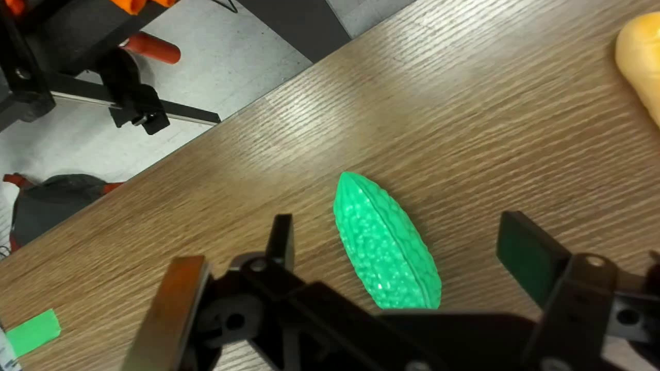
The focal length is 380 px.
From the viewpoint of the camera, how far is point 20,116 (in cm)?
24.0

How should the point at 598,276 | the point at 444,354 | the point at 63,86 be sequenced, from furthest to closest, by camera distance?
the point at 63,86 > the point at 598,276 > the point at 444,354

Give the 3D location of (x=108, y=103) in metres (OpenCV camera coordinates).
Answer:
(-0.175, -0.066, 0.299)

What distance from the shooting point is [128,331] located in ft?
0.998

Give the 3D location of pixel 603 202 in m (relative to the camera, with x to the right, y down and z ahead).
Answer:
(0.154, 0.009, 0.214)

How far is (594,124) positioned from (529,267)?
0.123 metres

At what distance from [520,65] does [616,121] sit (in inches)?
2.35

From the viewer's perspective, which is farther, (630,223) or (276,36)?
(276,36)

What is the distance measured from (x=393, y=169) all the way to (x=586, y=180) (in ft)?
0.357

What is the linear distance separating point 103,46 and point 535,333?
29.7 centimetres

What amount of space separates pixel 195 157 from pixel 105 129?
3.415 feet

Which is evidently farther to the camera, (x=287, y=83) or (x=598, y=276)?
(x=287, y=83)

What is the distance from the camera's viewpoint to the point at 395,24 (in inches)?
9.18

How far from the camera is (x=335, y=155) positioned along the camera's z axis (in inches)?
9.85

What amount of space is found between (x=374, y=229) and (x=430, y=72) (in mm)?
102

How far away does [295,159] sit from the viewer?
257mm

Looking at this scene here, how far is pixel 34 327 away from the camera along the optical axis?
0.327 metres

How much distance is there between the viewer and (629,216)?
0.211 metres

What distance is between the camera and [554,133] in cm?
21.7

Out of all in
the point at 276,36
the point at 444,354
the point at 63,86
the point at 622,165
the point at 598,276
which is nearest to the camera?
the point at 444,354

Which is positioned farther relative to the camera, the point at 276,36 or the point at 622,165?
the point at 276,36

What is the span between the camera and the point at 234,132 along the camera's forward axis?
26.7 cm

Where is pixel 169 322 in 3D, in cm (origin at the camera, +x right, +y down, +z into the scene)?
(-3.8, 3.2, 9.0)
